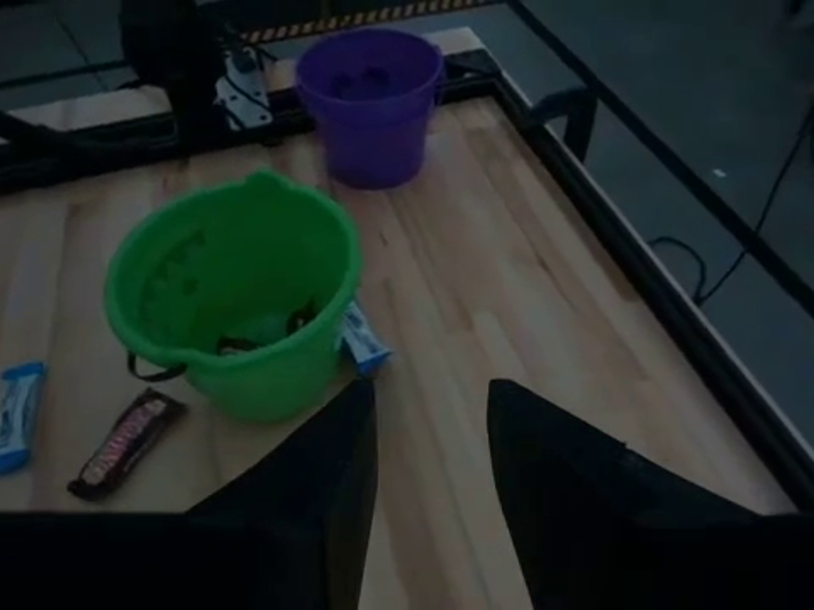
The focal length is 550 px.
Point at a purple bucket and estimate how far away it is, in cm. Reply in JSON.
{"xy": [370, 70], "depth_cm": 61.6}
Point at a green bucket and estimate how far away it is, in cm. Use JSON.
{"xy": [241, 255], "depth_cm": 44.4}
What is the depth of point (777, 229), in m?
1.727
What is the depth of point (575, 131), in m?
0.663
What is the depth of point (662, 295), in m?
0.483
